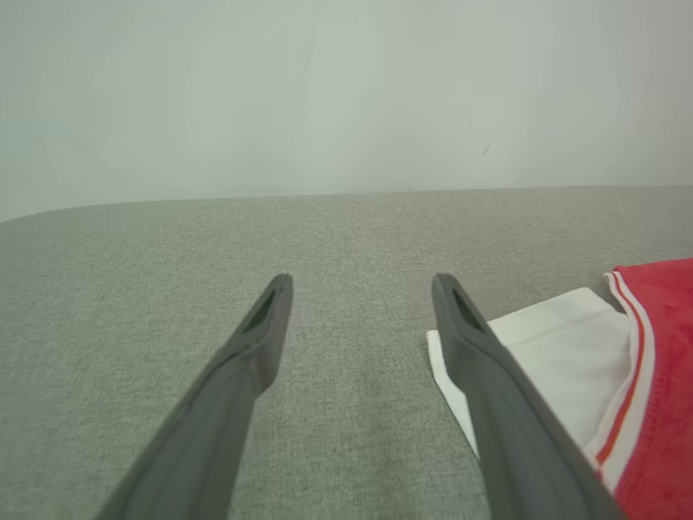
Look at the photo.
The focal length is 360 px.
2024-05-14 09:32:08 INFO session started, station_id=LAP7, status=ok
**Question:** How far off is the spot at pixel 329,291 from whoever took this picture in millimeters? Roughly is fine. Just the number.
**Answer:** 219

**Question:** Now determine: the spot at pixel 324,354 or the spot at pixel 445,30, which is farther from the camera?
**Answer:** spot at pixel 445,30

**Question:** Along the viewing direction, how far away is the spot at pixel 356,239 in millimeters? Roughly is fine. Just the number.
**Answer:** 272

**Question:** Given the pale wall located at 358,94 and the spot at pixel 559,348, return the one farther from the camera.
**Answer:** pale wall located at 358,94

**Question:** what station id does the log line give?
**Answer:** LAP7

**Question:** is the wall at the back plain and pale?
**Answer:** yes, it is

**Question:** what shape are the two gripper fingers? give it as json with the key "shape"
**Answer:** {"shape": "long with rounded tips"}

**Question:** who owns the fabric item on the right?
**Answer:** can't tell who owns it from a photo.

